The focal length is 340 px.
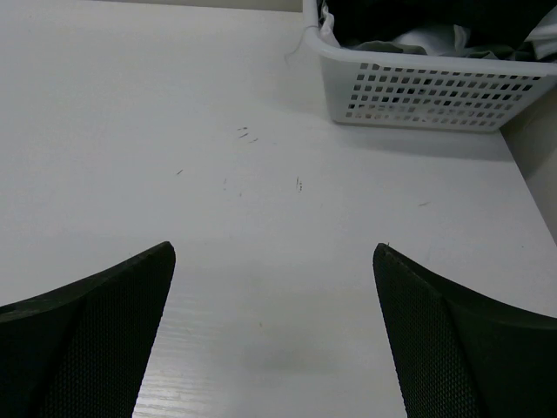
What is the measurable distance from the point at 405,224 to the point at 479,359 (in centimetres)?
25.1

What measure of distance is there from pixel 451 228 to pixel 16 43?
0.585m

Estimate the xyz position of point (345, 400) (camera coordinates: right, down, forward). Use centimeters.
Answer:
(3.9, 12.7, 22.3)

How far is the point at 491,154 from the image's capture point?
0.366 metres

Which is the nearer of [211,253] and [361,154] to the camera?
[211,253]

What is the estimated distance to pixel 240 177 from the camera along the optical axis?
0.333 meters

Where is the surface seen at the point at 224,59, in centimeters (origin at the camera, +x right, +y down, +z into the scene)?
(-8.2, -19.5, 45.2)

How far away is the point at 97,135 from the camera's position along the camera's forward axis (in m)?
0.360

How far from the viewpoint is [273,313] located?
0.256 metres

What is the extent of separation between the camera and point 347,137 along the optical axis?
0.373 meters

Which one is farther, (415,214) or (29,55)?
(29,55)

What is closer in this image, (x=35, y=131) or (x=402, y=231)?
(x=402, y=231)

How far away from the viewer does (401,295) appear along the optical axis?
0.365ft

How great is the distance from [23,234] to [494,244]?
40.8 cm

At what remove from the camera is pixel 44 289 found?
0.849 ft

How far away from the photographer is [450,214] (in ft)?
1.038

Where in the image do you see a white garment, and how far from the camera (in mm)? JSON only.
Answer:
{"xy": [426, 39], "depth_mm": 321}

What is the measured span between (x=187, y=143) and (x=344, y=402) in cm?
27.7
